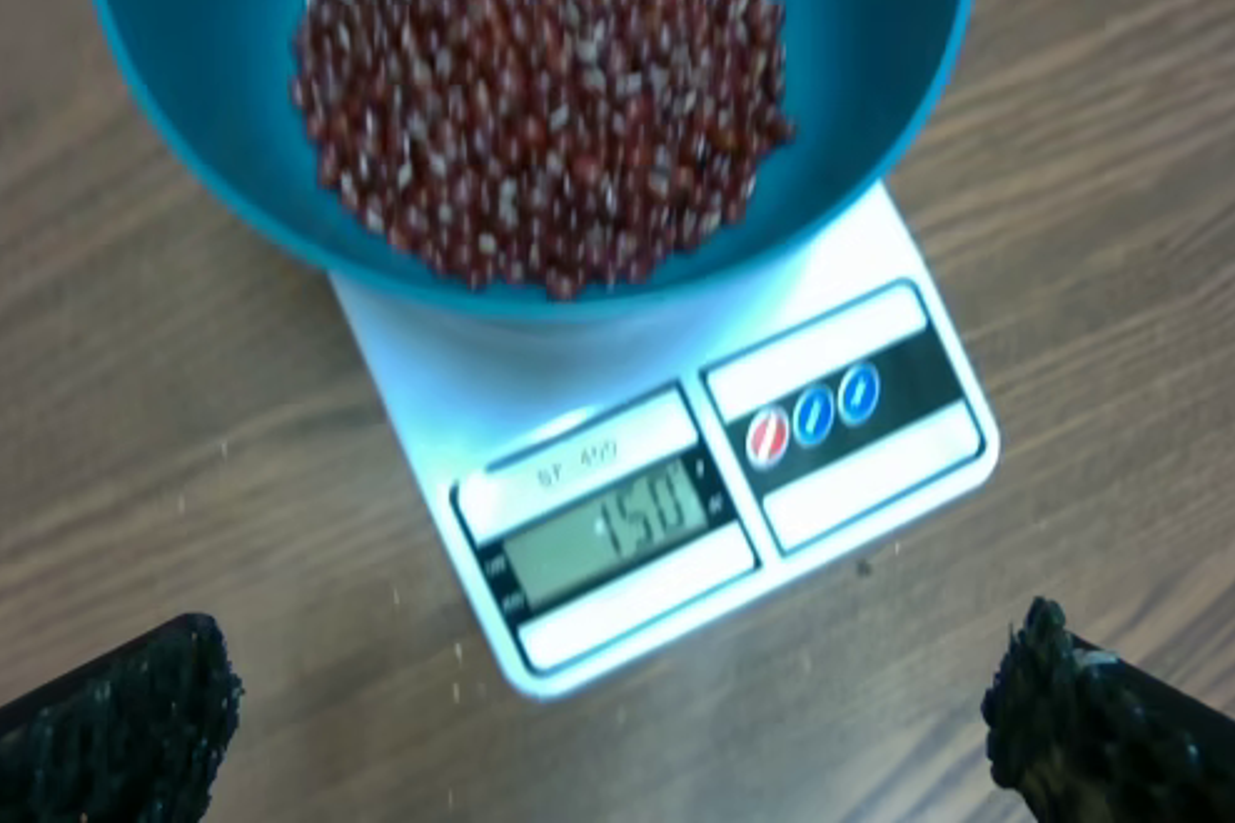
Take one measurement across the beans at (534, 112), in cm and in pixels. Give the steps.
Real span ≈ 11.9 cm
Endpoints: (300, 112), (784, 112)
Apparent span = 784 − 300 = 484 px
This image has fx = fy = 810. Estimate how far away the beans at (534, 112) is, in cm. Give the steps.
Depth = focal length × real span / apparent span = 810 × 11.9 / 484 = 19.9 cm
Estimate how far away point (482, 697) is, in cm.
22.3
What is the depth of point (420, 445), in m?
0.213
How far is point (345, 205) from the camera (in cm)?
19.2
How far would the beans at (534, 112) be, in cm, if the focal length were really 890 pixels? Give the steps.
Depth = focal length × real span / apparent span = 890 × 11.9 / 484 = 21.9 cm
